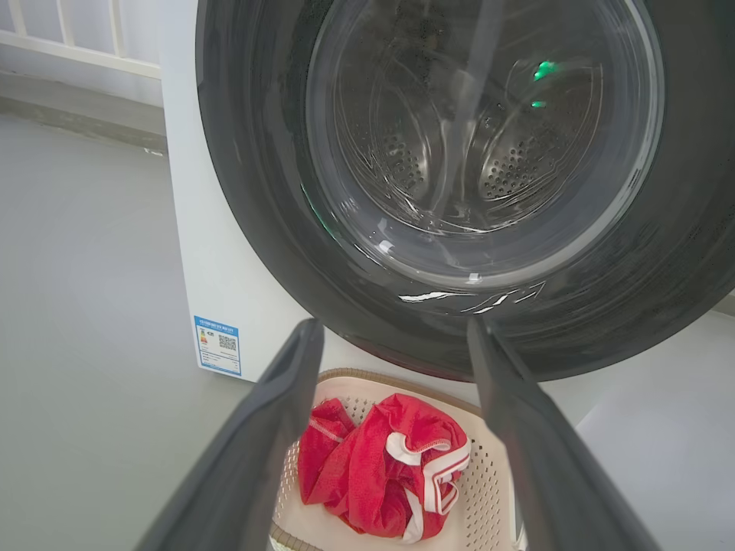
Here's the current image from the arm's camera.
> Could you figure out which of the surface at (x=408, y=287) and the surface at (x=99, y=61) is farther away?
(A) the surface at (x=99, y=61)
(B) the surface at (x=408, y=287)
A
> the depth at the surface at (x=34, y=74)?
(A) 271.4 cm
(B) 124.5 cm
B
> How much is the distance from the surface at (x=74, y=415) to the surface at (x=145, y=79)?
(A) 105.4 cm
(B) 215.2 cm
A
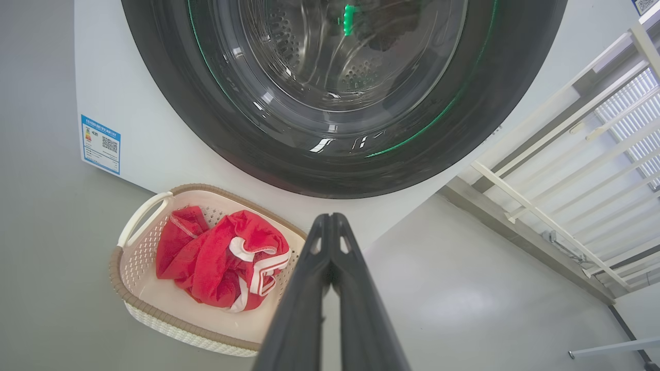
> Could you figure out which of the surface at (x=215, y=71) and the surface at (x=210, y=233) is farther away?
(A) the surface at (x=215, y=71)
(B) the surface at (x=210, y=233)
B
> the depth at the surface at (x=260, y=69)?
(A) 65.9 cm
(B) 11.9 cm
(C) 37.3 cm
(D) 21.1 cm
C
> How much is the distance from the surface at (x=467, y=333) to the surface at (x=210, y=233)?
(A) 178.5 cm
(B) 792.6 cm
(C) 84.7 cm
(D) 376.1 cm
C
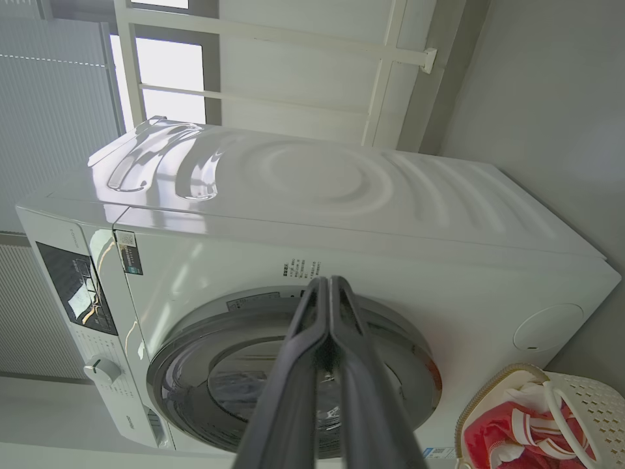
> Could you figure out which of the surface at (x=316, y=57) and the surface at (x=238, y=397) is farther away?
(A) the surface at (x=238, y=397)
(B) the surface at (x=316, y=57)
B
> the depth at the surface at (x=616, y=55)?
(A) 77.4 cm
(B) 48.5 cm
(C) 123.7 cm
B
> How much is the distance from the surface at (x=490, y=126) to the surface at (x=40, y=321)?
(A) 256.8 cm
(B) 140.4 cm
A
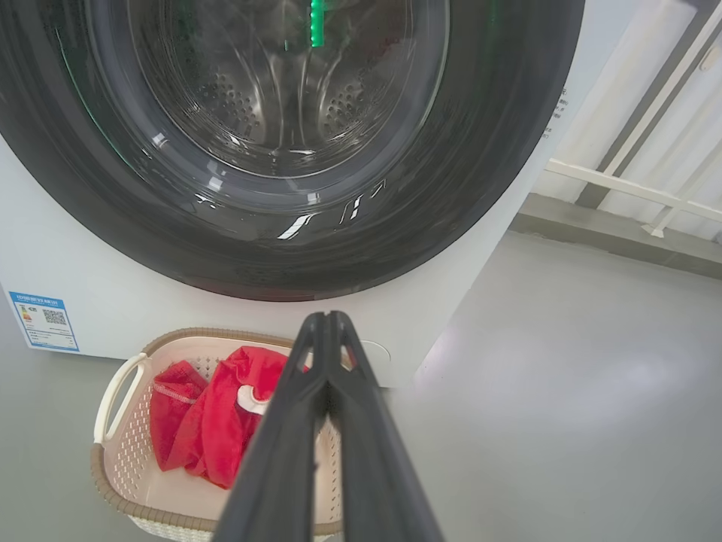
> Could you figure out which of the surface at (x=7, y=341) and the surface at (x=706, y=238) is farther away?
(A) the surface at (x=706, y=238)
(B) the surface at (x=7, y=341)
A
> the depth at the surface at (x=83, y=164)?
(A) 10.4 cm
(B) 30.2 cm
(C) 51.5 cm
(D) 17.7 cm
B
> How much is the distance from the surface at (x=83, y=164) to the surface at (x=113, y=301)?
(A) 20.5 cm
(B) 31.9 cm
A
